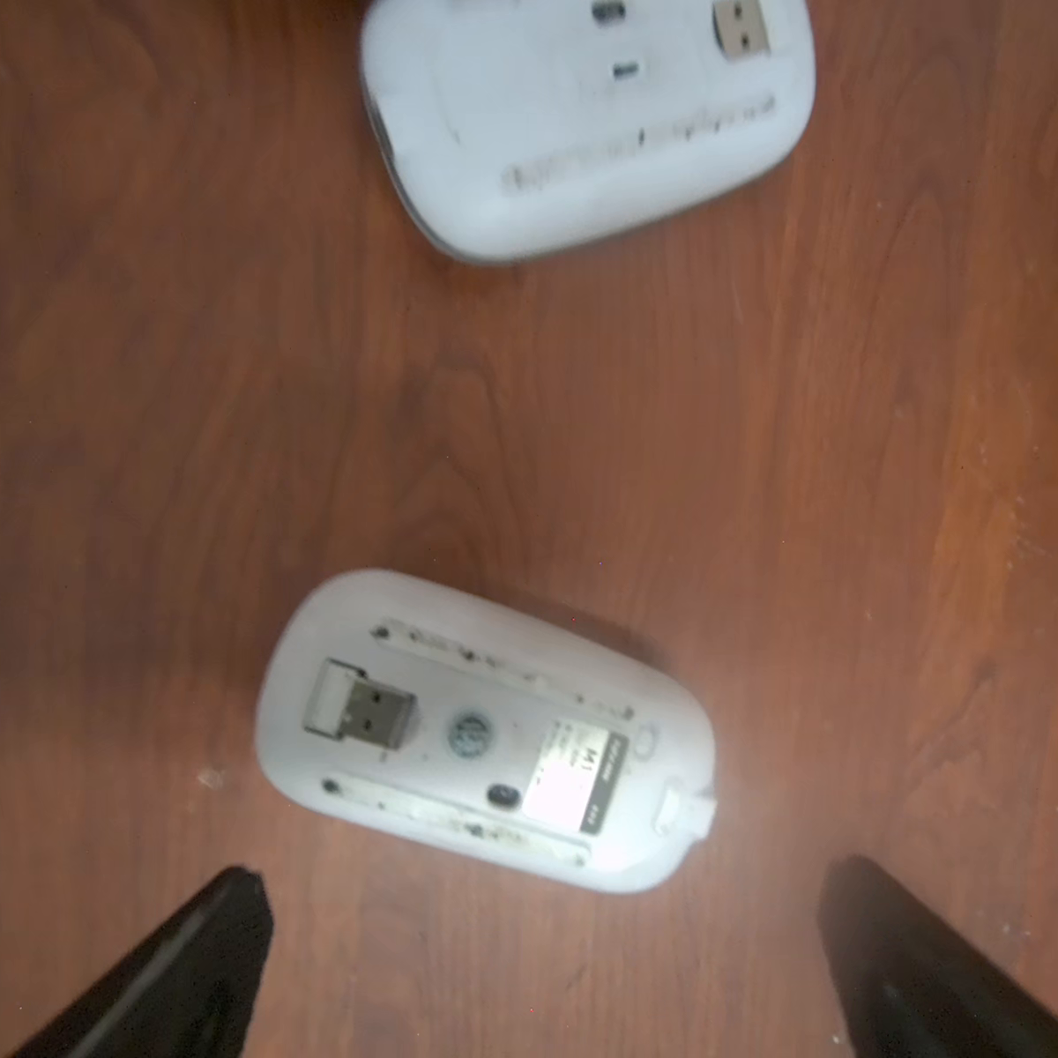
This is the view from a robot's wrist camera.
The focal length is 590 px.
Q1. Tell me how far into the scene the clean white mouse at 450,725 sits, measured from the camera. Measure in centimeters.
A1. 13.4 centimeters

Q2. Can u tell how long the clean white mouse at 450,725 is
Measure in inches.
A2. 4.3 inches

